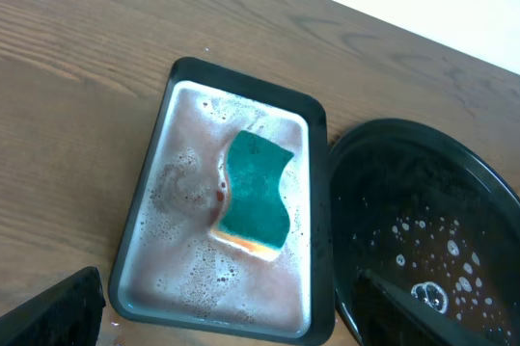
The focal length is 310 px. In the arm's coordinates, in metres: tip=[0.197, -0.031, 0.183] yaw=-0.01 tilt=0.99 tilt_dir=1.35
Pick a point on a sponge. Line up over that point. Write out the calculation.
Sponge: pixel (252, 227)
Where the gripper would land: (156, 320)
Gap right in the picture ≈ 0.074 m
Gap up in the picture ≈ 0.079 m
Picture right, in the arm's axes = (cos(yaw), sin(yaw)) = (cos(-0.01), sin(-0.01)) = (1.000, -0.010)
Picture up, in the arm's axes = (-sin(yaw), cos(yaw)) = (0.010, 1.000)
Move = gap right * picture right + gap up * picture up = 0.074 * (1.000, -0.010) + 0.079 * (0.010, 1.000) = (0.075, 0.078) m
Target = tip + move = (0.197, -0.031) + (0.075, 0.078) = (0.272, 0.047) m
Length of the move = sqrt(0.075^2 + 0.078^2) = 0.108 m
Lined up before the move (within 0.02 m)? 0.108 >= 0.02, so no
